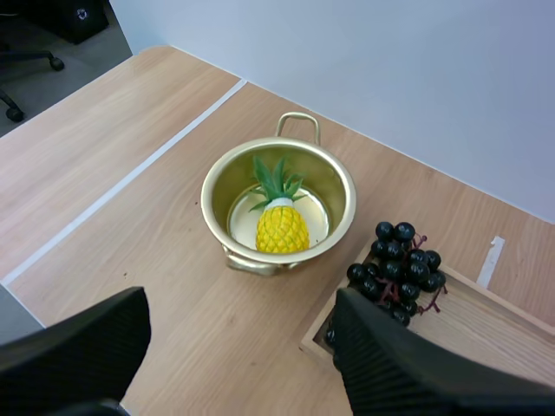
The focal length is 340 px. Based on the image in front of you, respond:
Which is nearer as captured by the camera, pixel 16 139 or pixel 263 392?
pixel 263 392

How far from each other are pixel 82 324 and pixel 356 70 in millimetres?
435

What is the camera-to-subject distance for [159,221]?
1.389 feet

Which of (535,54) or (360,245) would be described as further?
(360,245)

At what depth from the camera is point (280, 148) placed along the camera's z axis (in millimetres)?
402

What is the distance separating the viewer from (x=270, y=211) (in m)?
0.370

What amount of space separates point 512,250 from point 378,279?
187mm

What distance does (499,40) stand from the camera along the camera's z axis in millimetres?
315

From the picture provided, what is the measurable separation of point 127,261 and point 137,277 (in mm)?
27

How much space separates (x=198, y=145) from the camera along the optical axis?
495 mm

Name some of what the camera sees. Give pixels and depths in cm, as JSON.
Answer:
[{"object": "yellow pineapple", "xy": [281, 228], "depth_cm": 35.1}, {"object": "gold pot", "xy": [279, 203], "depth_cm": 37.7}, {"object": "wooden tray", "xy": [473, 321], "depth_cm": 34.5}]

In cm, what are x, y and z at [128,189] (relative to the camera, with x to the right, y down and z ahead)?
(-20.6, -3.0, 45.1)

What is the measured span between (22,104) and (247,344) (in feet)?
6.038

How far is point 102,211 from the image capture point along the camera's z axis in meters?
0.432

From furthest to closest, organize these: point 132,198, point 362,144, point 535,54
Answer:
point 362,144
point 132,198
point 535,54

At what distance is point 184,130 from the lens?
513mm

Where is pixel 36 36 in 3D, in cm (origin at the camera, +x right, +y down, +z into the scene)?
(-138.7, -99.1, 189.0)

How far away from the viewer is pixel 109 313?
0.092 metres
